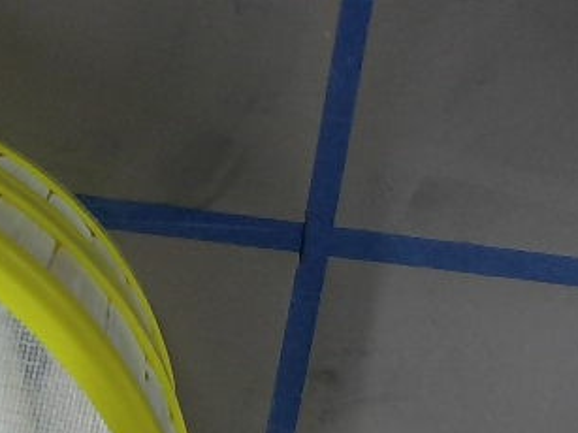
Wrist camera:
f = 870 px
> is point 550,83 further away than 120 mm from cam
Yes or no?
yes
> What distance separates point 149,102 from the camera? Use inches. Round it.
Its depth is about 11 in.
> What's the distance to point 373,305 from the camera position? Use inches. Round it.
Around 12 in.
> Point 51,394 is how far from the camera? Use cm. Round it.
It's roughly 20 cm from the lens.
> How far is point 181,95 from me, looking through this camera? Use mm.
Maybe 275 mm.
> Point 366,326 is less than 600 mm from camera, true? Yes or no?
yes
